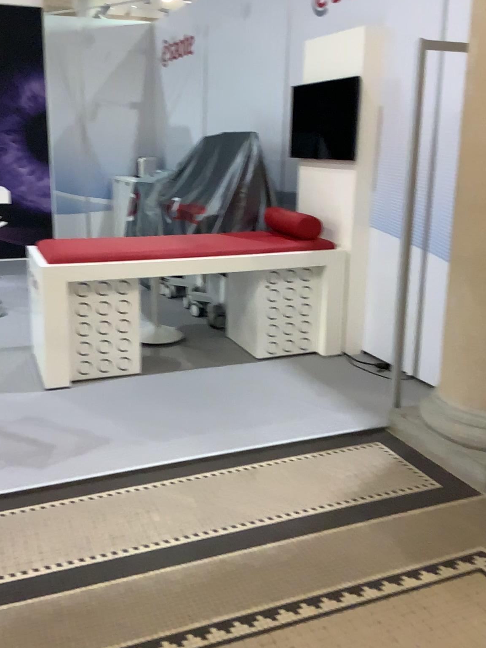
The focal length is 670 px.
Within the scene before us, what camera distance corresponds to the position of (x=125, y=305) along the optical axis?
424 centimetres

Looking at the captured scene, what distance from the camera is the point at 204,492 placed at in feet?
9.53

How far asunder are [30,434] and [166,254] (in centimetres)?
145

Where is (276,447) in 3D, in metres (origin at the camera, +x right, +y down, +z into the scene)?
(0.17, 0.61, 3.34)

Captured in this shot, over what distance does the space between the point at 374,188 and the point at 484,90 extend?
159cm

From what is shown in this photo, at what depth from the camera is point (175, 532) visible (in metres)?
2.59

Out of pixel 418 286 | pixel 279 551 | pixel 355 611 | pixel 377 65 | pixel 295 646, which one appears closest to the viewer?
pixel 295 646

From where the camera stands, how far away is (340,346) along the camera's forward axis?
4827 mm

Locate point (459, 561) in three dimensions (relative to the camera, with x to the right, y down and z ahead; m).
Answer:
(0.77, 0.85, 2.47)

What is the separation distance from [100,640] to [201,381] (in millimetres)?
2213

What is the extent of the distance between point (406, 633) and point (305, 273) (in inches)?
110

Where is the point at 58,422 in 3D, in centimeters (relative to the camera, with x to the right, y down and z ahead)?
(-97, 52, 354)

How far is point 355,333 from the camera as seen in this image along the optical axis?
4752 mm

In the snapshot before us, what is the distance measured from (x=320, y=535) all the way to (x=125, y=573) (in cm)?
76

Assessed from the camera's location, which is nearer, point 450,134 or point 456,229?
point 456,229

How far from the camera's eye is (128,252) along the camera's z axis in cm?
427

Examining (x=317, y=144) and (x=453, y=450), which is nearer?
(x=453, y=450)

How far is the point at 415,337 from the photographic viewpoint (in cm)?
351

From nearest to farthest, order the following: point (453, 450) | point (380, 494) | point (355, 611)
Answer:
point (355, 611) → point (380, 494) → point (453, 450)

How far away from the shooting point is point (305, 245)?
452 cm

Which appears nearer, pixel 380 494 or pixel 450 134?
pixel 380 494

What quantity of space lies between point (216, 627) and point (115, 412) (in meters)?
1.74

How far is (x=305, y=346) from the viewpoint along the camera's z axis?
476cm
